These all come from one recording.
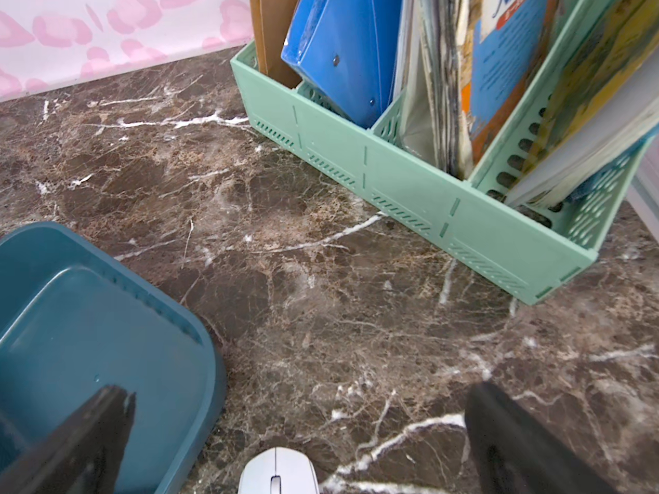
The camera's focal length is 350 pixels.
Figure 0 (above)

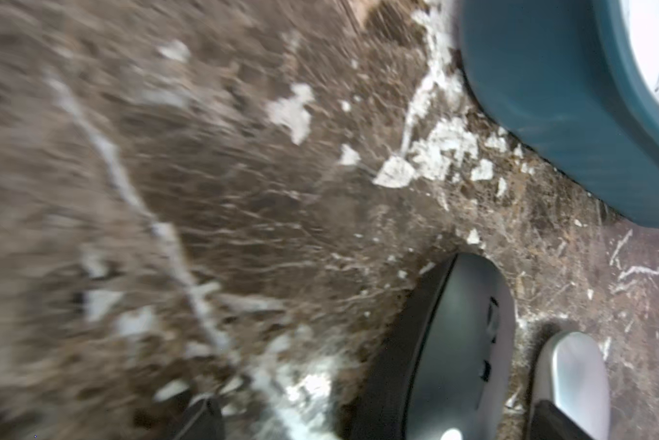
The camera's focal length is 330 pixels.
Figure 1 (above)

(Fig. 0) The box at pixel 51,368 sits 32.3 centimeters from the gripper's fingertips.
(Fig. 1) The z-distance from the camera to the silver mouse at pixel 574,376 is 17.8 centimeters.
